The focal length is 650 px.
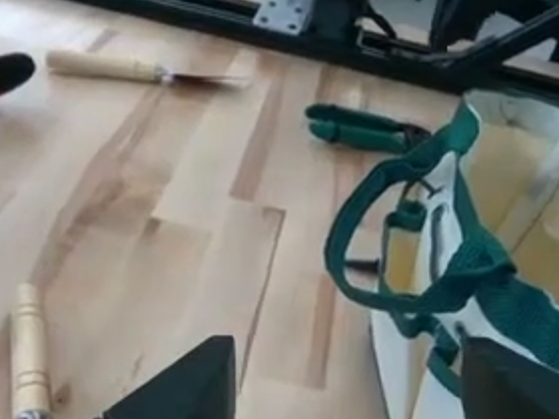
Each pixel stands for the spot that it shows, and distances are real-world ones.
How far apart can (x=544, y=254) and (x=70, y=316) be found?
0.27 metres

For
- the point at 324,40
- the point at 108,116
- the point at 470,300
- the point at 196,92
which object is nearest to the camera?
the point at 470,300

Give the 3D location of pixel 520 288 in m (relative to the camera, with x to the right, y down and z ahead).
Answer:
(0.077, 0.025, 0.204)

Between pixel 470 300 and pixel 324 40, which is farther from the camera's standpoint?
pixel 324 40

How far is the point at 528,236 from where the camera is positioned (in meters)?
0.36

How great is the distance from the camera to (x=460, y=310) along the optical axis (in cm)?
21.8

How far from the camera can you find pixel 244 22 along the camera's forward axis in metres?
0.70

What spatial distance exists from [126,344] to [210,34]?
1.439 ft

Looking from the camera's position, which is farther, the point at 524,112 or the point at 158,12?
the point at 158,12

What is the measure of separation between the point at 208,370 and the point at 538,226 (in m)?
0.31

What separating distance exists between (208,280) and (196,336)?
0.05m

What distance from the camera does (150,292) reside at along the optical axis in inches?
15.01

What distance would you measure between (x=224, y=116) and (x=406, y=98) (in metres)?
0.20

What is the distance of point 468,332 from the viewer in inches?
8.72

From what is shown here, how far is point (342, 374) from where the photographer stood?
1.171ft

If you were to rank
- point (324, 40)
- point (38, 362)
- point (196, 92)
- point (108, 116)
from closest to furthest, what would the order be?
1. point (38, 362)
2. point (108, 116)
3. point (196, 92)
4. point (324, 40)

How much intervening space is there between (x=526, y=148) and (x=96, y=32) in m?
0.46

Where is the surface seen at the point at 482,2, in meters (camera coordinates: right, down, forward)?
(0.152, -0.154, 0.489)

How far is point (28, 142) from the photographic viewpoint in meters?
0.48

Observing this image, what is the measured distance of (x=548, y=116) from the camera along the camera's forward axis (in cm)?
34.4

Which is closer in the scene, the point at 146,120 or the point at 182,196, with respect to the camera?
the point at 182,196

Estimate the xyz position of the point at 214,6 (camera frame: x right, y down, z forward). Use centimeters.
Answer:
(-7.2, -22.5, 73.8)

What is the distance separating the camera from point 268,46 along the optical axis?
2.305ft
